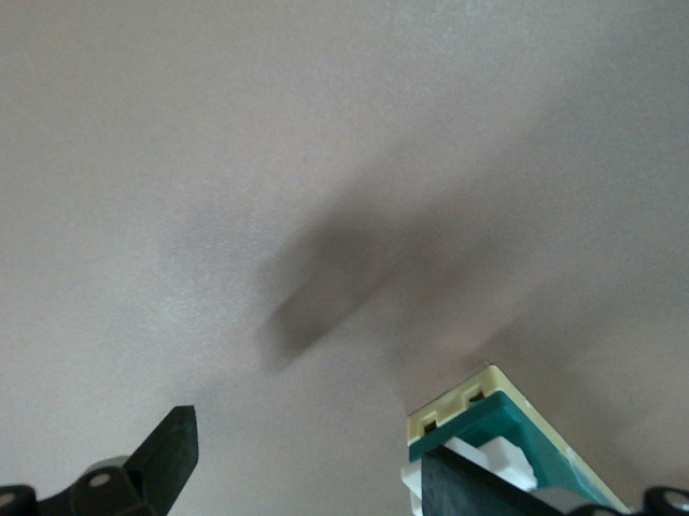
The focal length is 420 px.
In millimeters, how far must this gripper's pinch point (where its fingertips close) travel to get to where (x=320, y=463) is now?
42

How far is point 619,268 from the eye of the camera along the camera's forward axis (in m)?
0.142

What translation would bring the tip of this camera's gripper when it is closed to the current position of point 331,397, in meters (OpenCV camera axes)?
(0.004, -0.001, 0.012)

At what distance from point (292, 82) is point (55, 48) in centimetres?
8.6

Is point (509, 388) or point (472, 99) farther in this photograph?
point (509, 388)

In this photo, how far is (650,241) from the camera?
0.138m

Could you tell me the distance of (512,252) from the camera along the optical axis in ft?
0.477

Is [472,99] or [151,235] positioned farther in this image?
[151,235]

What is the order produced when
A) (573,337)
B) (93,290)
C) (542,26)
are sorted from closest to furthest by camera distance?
(542,26) < (573,337) < (93,290)

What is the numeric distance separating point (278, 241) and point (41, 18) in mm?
111

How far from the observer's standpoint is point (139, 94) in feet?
0.480

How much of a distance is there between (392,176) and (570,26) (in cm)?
6.8

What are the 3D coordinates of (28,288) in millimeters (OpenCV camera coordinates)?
(-140, 13, 181)

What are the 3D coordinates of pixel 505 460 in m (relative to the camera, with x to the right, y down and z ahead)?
(0.049, 0.063, 0.129)

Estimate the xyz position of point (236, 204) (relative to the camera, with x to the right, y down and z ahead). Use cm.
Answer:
(-4.1, -2.0, 15.4)

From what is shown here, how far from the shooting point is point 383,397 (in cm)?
17.2

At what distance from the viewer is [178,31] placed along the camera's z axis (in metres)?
0.138

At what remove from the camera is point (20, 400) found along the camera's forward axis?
0.203m

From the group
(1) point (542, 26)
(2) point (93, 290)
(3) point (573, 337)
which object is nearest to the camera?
(1) point (542, 26)

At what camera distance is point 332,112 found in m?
0.139

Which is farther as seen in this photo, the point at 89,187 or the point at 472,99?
the point at 89,187

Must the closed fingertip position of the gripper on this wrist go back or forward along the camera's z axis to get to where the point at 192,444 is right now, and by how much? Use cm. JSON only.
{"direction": "back", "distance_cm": 1.9}

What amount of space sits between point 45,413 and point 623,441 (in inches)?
10.30

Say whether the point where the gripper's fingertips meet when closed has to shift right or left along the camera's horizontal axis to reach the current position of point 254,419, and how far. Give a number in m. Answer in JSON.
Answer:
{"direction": "left", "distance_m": 0.031}

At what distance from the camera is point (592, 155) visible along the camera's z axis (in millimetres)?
132

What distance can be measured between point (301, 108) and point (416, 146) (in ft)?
0.133

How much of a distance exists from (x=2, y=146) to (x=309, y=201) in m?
0.123
